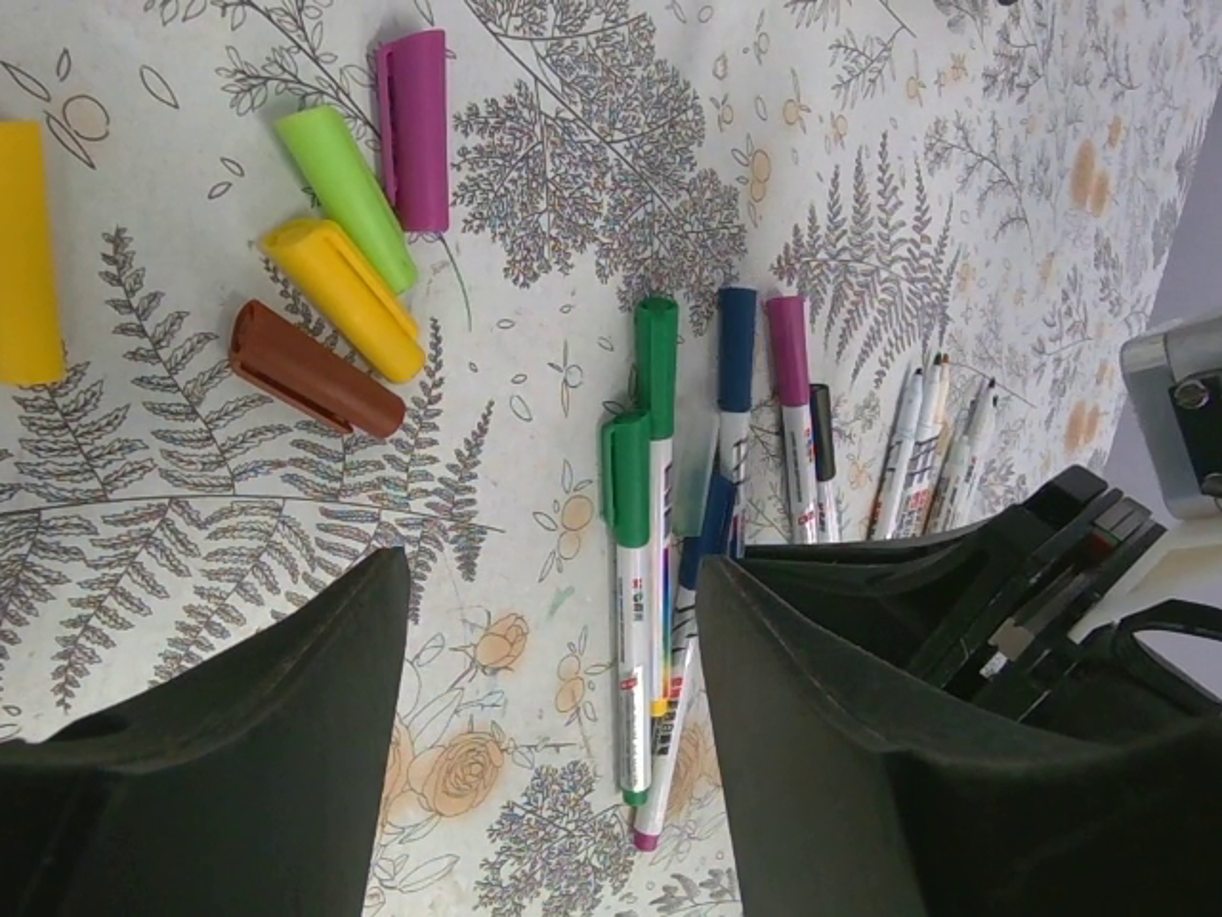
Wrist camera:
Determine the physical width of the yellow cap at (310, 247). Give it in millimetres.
14 millimetres.
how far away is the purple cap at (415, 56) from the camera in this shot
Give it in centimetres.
17.1 centimetres.
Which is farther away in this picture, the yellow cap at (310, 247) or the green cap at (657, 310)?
The green cap.
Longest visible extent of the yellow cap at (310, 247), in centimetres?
4.1 centimetres.
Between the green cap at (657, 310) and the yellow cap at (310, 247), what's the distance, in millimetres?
111 millimetres.
